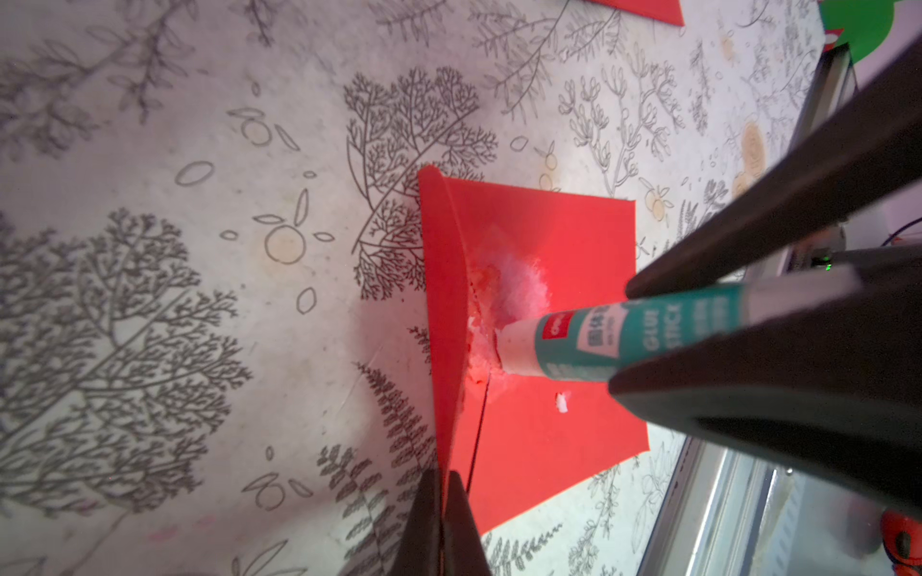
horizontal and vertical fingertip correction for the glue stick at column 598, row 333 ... right by 32 mm, up by 51 mm
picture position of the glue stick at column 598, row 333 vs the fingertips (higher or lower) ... higher
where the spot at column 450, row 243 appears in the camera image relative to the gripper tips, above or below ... above
